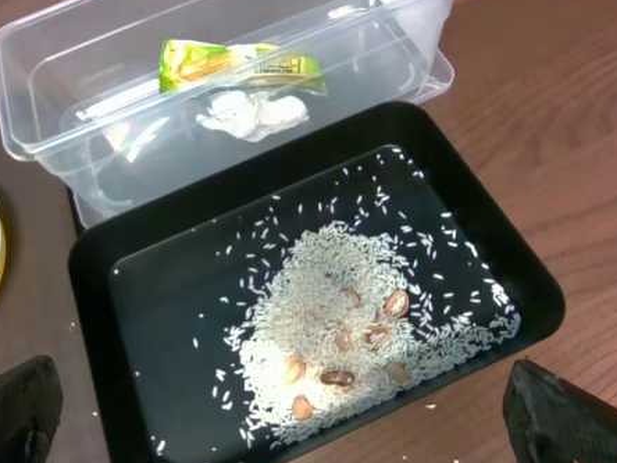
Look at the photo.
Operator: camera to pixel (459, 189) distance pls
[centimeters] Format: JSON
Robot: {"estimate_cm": 31.3}
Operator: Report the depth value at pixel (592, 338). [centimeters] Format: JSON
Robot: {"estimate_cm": 28.5}
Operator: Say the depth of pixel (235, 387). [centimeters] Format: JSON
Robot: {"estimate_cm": 28.4}
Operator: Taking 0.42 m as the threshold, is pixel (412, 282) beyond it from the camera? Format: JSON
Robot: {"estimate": false}
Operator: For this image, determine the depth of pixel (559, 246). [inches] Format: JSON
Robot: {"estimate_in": 12.2}
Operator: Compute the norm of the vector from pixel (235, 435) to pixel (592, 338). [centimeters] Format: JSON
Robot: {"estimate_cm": 22.5}
